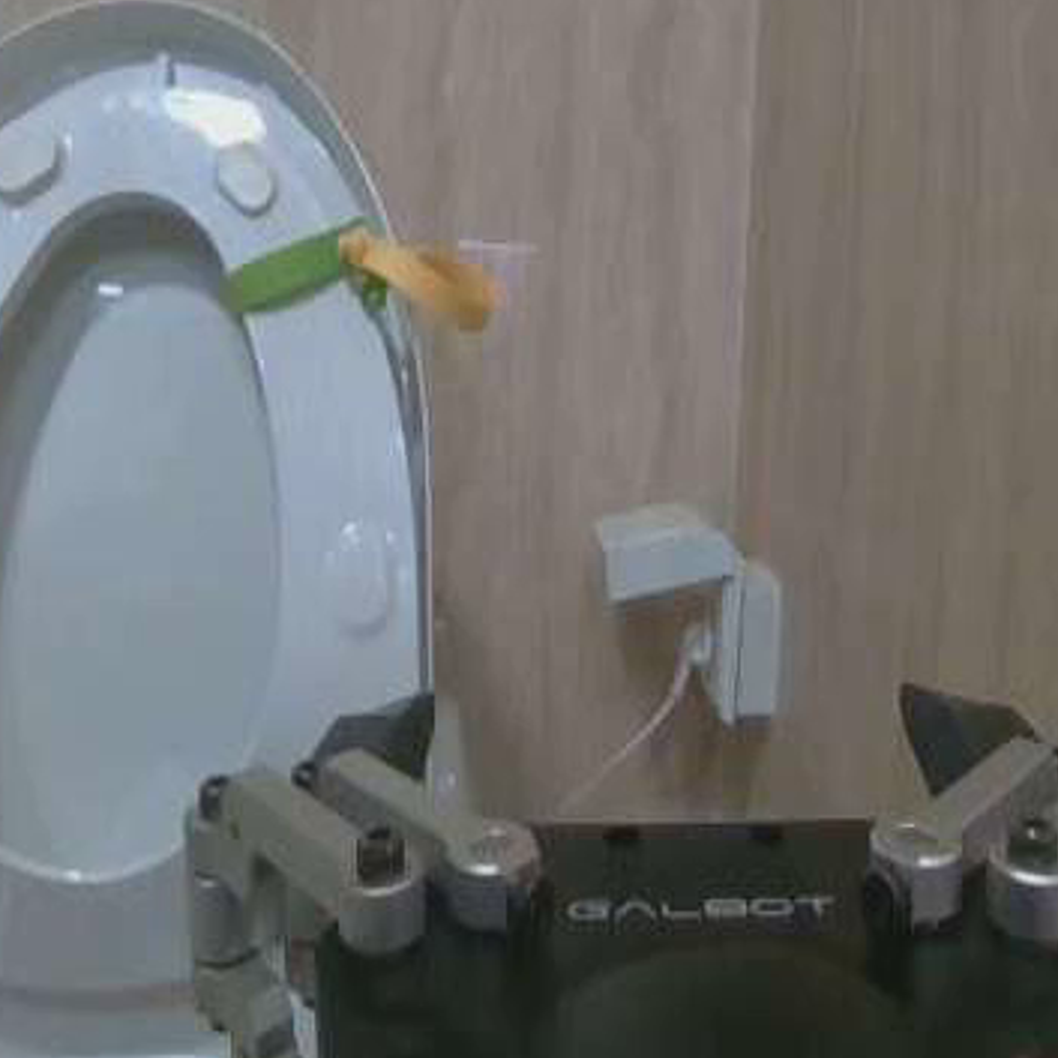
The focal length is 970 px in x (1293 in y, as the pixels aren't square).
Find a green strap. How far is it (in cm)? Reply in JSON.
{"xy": [310, 265], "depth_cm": 60.5}
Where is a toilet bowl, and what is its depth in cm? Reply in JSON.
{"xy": [70, 549], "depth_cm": 60.6}
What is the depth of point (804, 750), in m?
0.786
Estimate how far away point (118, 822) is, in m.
0.586
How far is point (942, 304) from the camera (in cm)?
59.6
